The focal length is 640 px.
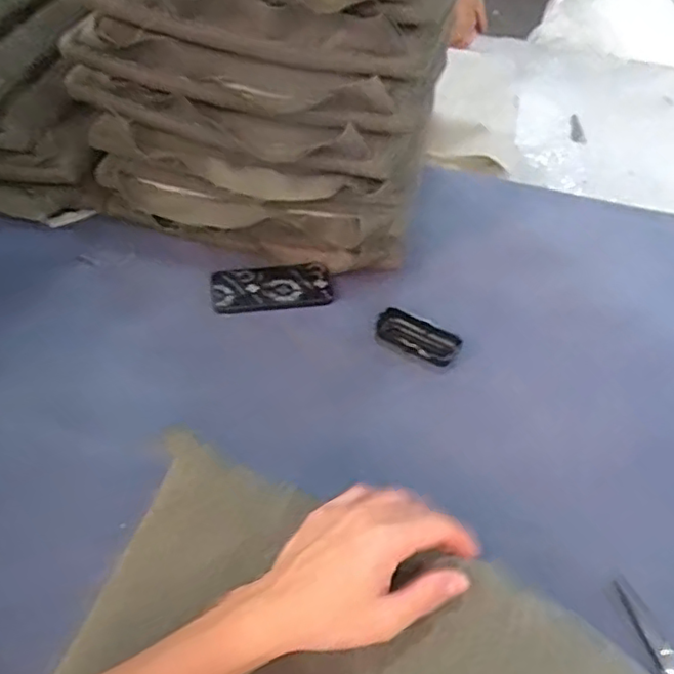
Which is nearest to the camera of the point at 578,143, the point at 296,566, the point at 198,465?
the point at 296,566

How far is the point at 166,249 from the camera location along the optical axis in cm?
90.3

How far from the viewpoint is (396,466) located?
2.306 ft

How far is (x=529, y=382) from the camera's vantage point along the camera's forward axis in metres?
0.763

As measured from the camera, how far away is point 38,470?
0.652m

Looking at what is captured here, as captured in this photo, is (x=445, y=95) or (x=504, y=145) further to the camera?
(x=504, y=145)

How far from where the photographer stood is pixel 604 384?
76.1cm

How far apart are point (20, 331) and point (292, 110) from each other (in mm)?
407

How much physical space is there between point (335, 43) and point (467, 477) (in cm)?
48.9

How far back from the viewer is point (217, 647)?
40.2 cm

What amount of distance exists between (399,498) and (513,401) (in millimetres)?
319

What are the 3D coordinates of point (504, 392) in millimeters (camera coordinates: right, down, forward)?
(196, 65, 753)

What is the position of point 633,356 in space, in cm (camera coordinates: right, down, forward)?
(36.6, 2.5, 79.5)

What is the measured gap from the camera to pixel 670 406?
2.420ft

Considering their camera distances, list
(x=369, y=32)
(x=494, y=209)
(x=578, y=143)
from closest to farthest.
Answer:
1. (x=369, y=32)
2. (x=494, y=209)
3. (x=578, y=143)

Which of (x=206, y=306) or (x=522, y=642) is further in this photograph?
(x=206, y=306)

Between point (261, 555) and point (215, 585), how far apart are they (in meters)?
0.039

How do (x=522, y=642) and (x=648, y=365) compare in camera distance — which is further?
(x=648, y=365)

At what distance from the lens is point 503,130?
48.97 inches

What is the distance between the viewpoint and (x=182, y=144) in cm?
80.8

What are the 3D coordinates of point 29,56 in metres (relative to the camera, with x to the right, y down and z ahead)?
(-0.410, -0.373, 0.857)

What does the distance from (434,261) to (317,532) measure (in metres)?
0.550

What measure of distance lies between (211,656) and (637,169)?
1.493 metres
